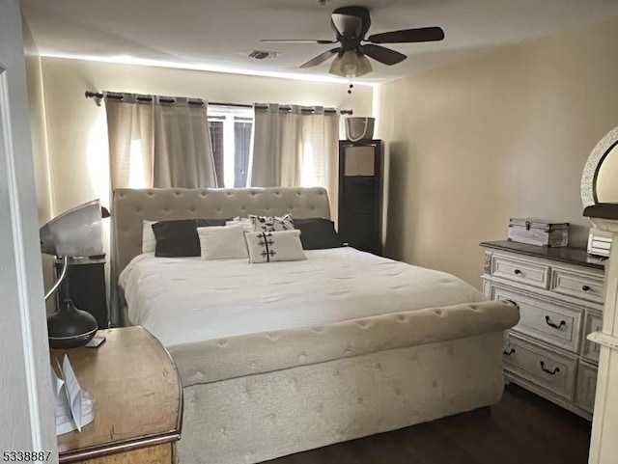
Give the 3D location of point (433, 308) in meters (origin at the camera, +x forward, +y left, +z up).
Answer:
(2.61, -0.71, -0.43)

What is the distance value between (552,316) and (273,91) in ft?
11.1

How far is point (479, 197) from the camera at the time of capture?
3.88m

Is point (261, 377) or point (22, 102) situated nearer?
point (22, 102)

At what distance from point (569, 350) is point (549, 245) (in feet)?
2.33

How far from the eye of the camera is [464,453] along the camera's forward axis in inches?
92.0

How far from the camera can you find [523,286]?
3006 millimetres

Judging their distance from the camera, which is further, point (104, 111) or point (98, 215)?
point (104, 111)

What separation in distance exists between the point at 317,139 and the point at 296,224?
1182 millimetres

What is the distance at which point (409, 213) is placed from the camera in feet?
15.6

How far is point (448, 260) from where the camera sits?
4.27 m

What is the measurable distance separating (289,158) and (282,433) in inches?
125

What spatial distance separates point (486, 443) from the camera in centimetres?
243

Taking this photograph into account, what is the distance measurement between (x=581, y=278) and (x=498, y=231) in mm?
1111

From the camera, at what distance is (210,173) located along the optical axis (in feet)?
14.9

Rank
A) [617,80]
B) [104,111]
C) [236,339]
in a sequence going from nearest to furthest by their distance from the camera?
[236,339]
[617,80]
[104,111]

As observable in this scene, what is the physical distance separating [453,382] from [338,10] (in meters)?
2.19

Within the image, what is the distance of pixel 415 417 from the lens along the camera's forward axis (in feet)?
8.20

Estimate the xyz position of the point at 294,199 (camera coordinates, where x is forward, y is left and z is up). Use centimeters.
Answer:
(473, 14, 34)

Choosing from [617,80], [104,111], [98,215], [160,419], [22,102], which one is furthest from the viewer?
[104,111]

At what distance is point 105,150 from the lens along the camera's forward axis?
13.9 feet

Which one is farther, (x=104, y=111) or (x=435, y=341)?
(x=104, y=111)

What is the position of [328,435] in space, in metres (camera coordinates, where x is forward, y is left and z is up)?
(2.32, -0.10, -1.03)
